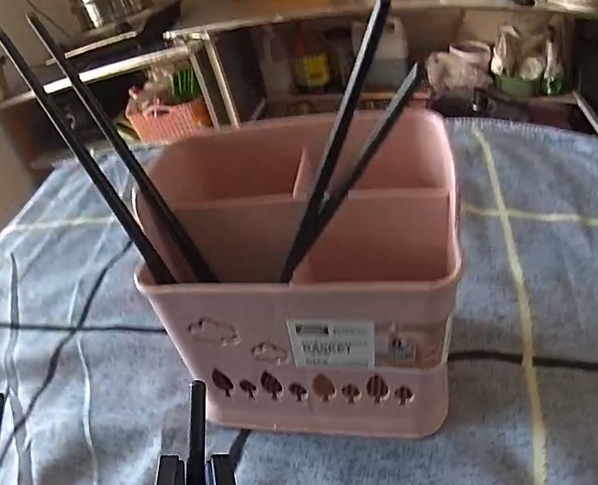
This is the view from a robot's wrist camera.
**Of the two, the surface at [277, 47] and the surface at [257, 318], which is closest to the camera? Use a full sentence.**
Between the surface at [277, 47] and the surface at [257, 318], the one more in the foreground is the surface at [257, 318].

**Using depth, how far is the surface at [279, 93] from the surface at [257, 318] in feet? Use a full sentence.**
A string stretched from the surface at [279, 93] to the surface at [257, 318] would measure 4.6 feet.

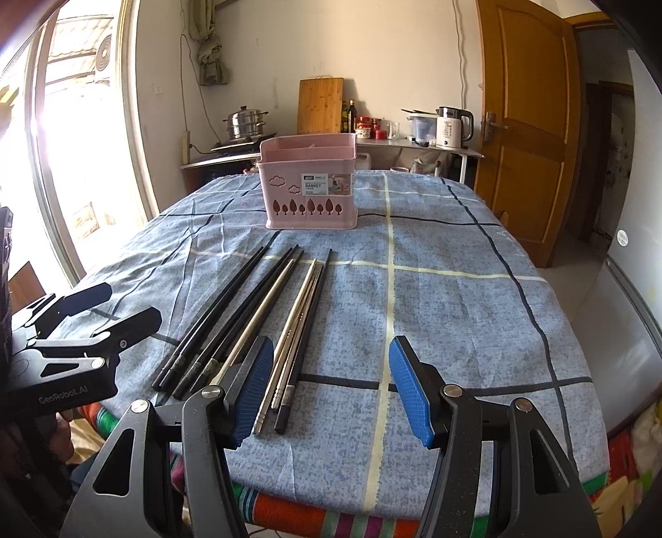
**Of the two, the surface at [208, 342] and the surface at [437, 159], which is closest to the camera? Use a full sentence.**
Between the surface at [208, 342] and the surface at [437, 159], the one more in the foreground is the surface at [208, 342].

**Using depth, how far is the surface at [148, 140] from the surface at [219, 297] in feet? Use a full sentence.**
A string stretched from the surface at [148, 140] to the surface at [219, 297] would measure 4.9 feet.

